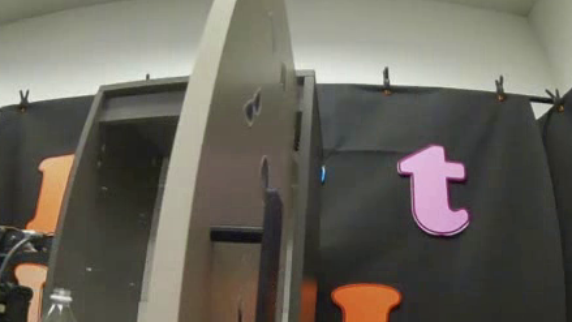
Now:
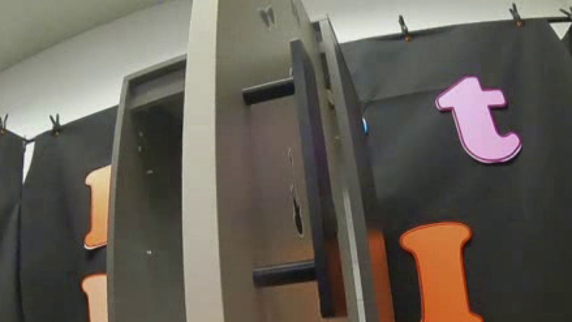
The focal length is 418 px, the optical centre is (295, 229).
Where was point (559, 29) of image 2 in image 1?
[538, 109]
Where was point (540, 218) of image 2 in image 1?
[470, 292]
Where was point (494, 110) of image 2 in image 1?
[451, 183]
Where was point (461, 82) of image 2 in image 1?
[427, 149]
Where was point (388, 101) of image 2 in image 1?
[352, 153]
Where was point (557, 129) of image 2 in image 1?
[507, 212]
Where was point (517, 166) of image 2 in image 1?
[460, 242]
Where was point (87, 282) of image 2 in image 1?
[24, 269]
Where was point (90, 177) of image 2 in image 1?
[45, 164]
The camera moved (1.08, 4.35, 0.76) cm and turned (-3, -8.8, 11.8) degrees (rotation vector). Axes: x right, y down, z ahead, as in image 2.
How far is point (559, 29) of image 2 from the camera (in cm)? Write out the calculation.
Same point in image 1: (538, 109)
Lens distortion: too large to triangulate
Estimated depth ≈ 81.8 cm
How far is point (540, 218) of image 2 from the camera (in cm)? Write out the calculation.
Same point in image 1: (470, 292)
Lens distortion: too large to triangulate
Estimated depth ≈ 71.4 cm
